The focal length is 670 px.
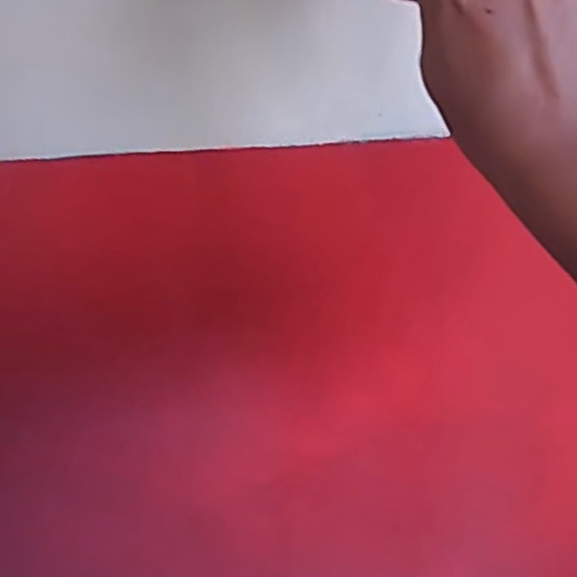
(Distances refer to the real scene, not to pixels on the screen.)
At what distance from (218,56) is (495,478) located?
1.810ft

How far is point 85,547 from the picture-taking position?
87.8 cm

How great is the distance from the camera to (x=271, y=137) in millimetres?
475

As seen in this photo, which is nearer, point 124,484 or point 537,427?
point 537,427

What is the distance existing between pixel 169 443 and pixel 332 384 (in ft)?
0.697

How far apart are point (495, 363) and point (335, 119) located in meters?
0.289

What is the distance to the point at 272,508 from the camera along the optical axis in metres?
0.793

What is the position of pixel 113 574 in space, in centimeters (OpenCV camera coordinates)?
(-24.0, 39.5, 90.9)

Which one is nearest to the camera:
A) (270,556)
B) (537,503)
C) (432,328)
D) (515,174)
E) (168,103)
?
(515,174)

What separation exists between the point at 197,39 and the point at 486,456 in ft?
1.722

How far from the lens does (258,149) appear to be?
19.09 inches

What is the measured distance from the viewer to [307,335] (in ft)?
2.119

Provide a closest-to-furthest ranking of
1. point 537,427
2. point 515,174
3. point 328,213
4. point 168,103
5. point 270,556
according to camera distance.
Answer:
point 515,174, point 168,103, point 328,213, point 537,427, point 270,556

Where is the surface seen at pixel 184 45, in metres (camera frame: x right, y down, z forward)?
(-0.066, -0.154, 0.438)

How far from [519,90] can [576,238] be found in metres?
0.064

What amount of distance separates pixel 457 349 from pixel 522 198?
355 millimetres

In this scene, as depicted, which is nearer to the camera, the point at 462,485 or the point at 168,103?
the point at 168,103

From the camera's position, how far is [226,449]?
746 mm

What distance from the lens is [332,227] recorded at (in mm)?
535

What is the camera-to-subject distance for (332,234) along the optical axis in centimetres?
53.9

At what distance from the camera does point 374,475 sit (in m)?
0.769

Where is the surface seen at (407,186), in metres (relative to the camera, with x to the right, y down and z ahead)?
(0.088, -0.074, 0.494)

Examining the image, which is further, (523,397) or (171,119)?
(523,397)
